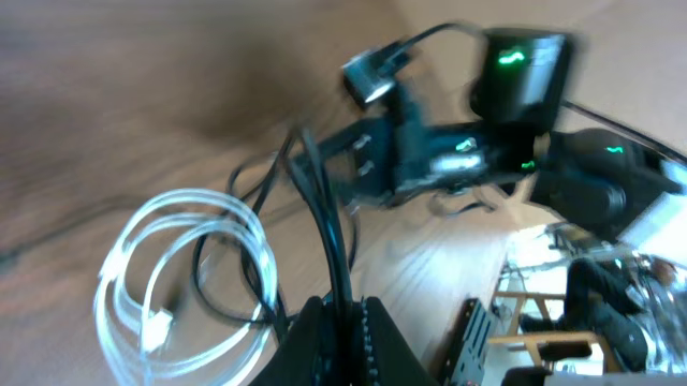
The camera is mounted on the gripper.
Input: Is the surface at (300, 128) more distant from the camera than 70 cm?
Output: no
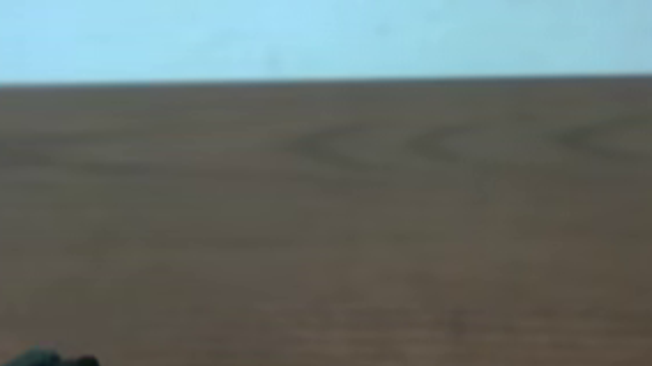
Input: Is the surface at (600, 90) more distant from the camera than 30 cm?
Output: yes
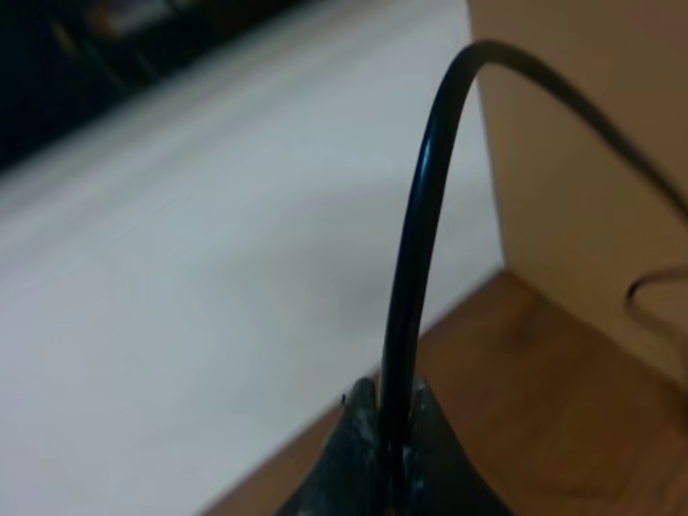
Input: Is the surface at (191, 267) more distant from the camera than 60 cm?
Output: no
